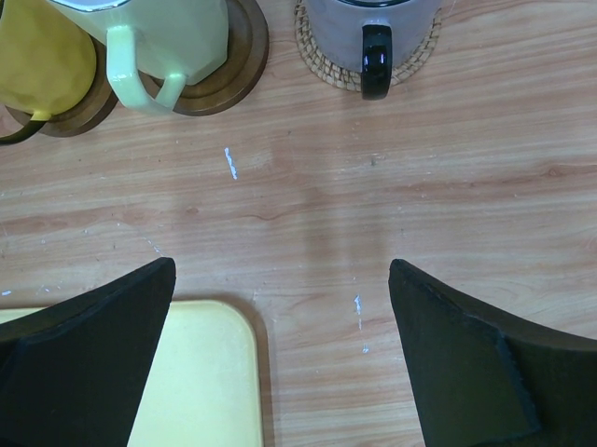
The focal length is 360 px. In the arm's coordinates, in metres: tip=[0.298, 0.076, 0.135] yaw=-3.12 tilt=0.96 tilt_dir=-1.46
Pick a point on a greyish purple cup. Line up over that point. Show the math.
Greyish purple cup: at (373, 19)
Going straight down, the gripper lands at: (308, 261)
Error right in the image ≈ 0.043 m
Error up in the image ≈ 0.126 m
Image right, in the arm's axes = (cos(yaw), sin(yaw)) = (cos(-3.12), sin(-3.12)) = (-1.000, -0.022)
Image up, in the arm's axes = (-sin(yaw), cos(yaw)) = (0.022, -1.000)
Move = error right × image right + error up × image up = 0.043 × (-1.000, -0.022) + 0.126 × (0.022, -1.000) = (-0.040, -0.127) m
New position = tip + move = (0.298, 0.076) + (-0.040, -0.127) = (0.258, -0.051) m
Length of the move = √((-0.040)² + (-0.127)²) = 0.133 m
Lined up already (within 0.02 m)? 0.133 ≥ 0.02, so no
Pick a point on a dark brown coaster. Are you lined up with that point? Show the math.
Dark brown coaster: at (238, 65)
Going straight down, the gripper lands at: (308, 261)
Error right in the image ≈ -0.051 m
Error up in the image ≈ 0.147 m
Image right, in the arm's axes = (cos(yaw), sin(yaw)) = (cos(-3.12), sin(-3.12)) = (-1.000, -0.022)
Image up, in the arm's axes = (-sin(yaw), cos(yaw)) = (0.022, -1.000)
Move = error right × image right + error up × image up = -0.051 × (-1.000, -0.022) + 0.147 × (0.022, -1.000) = (0.054, -0.146) m
New position = tip + move = (0.298, 0.076) + (0.054, -0.146) = (0.352, -0.070) m
Length of the move = √(0.054² + (-0.146)²) = 0.156 m
Lined up (within 0.02 m)? 0.156 ≥ 0.02, so no
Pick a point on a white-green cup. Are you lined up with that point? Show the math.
White-green cup: at (159, 47)
Going straight down, the gripper lands at: (308, 261)
Error right in the image ≈ -0.076 m
Error up in the image ≈ 0.122 m
Image right, in the arm's axes = (cos(yaw), sin(yaw)) = (cos(-3.12), sin(-3.12)) = (-1.000, -0.022)
Image up, in the arm's axes = (-sin(yaw), cos(yaw)) = (0.022, -1.000)
Move = error right × image right + error up × image up = -0.076 × (-1.000, -0.022) + 0.122 × (0.022, -1.000) = (0.079, -0.120) m
New position = tip + move = (0.298, 0.076) + (0.079, -0.120) = (0.377, -0.044) m
Length of the move = √(0.079² + (-0.120)²) = 0.144 m
Lined up (within 0.02 m)? 0.144 ≥ 0.02, so no
